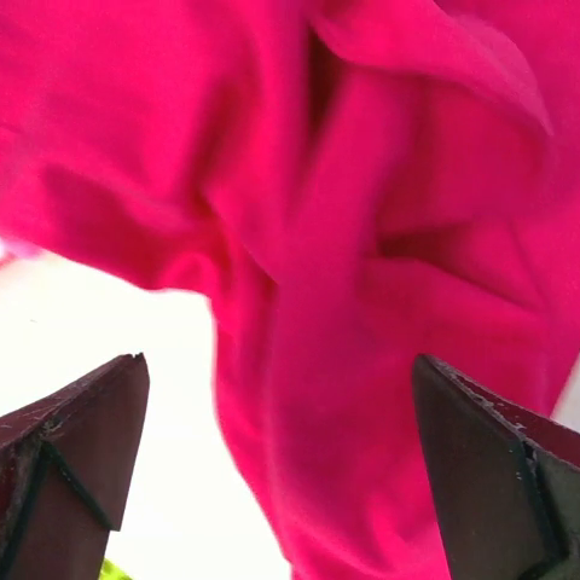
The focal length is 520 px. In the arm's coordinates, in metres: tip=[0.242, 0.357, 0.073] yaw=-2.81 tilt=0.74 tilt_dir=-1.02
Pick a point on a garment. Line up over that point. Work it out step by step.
Garment: at (380, 168)
Going straight down, the gripper lands at: (275, 365)
Gap right in the image: about 0.027 m
Gap up in the image: about 0.055 m
Image right, in the arm's axes = (cos(yaw), sin(yaw)) = (cos(-2.81), sin(-2.81)) = (-0.946, -0.326)
Image up, in the arm's axes = (-sin(yaw), cos(yaw)) = (0.326, -0.946)
Move = gap right * image right + gap up * image up = 0.027 * (-0.946, -0.326) + 0.055 * (0.326, -0.946) = (-0.008, -0.061) m
Target = tip + move = (0.242, 0.357) + (-0.008, -0.061) = (0.234, 0.296) m
Length of the move = sqrt((-0.008)^2 + (-0.061)^2) = 0.062 m
Lined up before the move (within 0.02 m)? 0.062 >= 0.02, so no
